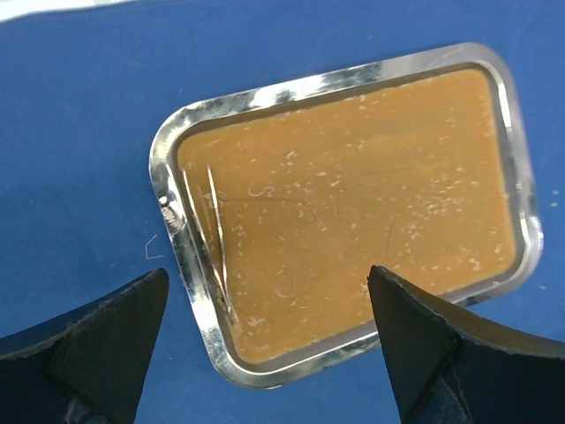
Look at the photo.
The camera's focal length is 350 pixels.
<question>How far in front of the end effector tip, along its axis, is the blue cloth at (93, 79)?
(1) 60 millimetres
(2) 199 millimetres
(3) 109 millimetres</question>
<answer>3</answer>
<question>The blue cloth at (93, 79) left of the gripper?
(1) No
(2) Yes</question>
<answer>2</answer>
